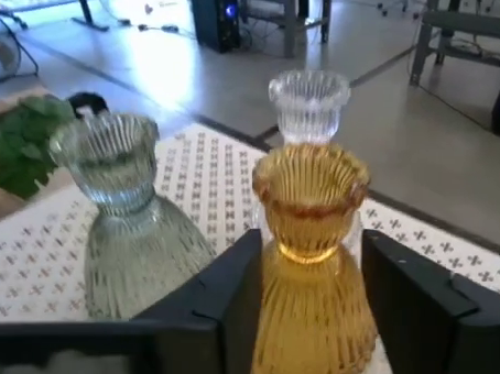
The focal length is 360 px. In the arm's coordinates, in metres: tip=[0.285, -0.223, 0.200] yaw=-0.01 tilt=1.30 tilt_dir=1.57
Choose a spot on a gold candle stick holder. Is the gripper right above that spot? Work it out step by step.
Gold candle stick holder: at (315, 343)
Going straight down, the gripper lands at: (320, 247)
Error right in the picture ≈ -0.002 m
Error up in the picture ≈ -0.011 m
Picture right, in the arm's axes = (cos(yaw), sin(yaw)) = (cos(-0.01), sin(-0.01)) = (1.000, -0.010)
Picture up, in the arm's axes = (-sin(yaw), cos(yaw)) = (0.010, 1.000)
Move = error right × picture right + error up × picture up = -0.002 × (1.000, -0.010) + (-0.011) × (0.010, 1.000) = (-0.002, -0.011) m
Target = tip + move = (0.285, -0.223) + (-0.002, -0.011) = (0.283, -0.234) m
Length of the move = √((-0.002)² + (-0.011)²) = 0.011 m
Lined up (within 0.02 m)? 0.011 < 0.02, so yes
